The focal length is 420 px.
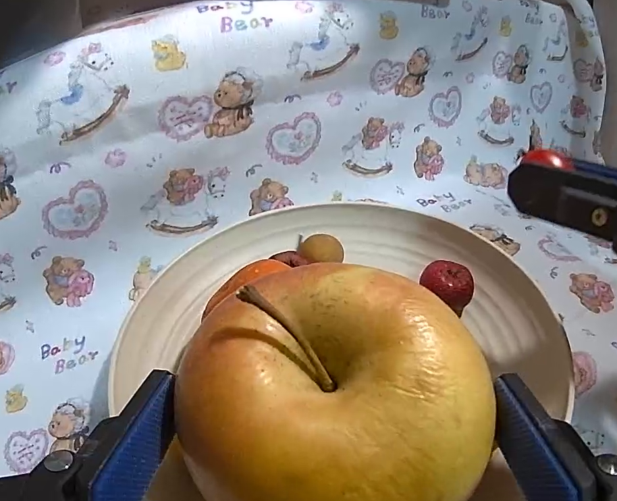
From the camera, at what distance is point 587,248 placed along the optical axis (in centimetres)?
25.1

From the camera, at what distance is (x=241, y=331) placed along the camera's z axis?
0.318 feet

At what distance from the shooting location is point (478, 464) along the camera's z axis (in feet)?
0.26

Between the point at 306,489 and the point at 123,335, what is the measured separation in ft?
0.41

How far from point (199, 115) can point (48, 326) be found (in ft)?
0.48

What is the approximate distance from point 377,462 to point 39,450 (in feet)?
0.55

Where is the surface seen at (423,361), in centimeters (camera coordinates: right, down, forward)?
(2.5, 2.4, 8.6)

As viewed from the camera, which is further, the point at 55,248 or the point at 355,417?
the point at 55,248

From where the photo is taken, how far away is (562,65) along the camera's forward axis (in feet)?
1.06

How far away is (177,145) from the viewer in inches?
7.98

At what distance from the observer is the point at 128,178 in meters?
0.20

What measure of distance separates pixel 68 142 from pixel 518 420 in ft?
0.68

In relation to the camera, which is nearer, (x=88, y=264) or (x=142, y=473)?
(x=142, y=473)

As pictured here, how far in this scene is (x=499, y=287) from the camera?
19.4 centimetres

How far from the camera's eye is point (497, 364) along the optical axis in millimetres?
168

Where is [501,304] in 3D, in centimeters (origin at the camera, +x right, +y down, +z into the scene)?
(9.6, 2.6, 18.9)

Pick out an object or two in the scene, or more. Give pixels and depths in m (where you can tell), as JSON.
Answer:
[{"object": "cream plate", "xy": [515, 324], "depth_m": 0.178}, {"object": "large yellow apple", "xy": [336, 418], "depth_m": 0.079}, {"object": "tomato", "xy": [545, 160]}, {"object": "bear-print cloth", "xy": [198, 135], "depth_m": 0.206}]

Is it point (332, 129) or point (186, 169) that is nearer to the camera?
point (186, 169)
